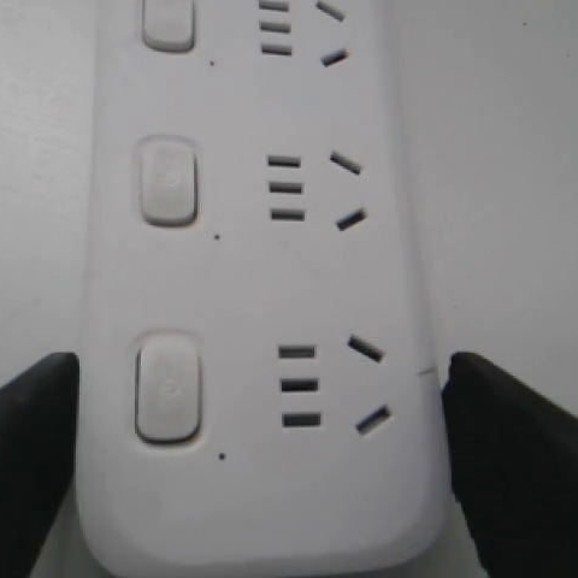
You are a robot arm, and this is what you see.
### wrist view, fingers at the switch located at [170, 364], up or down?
up

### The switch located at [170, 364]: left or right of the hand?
left

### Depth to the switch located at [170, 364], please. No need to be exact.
11 centimetres

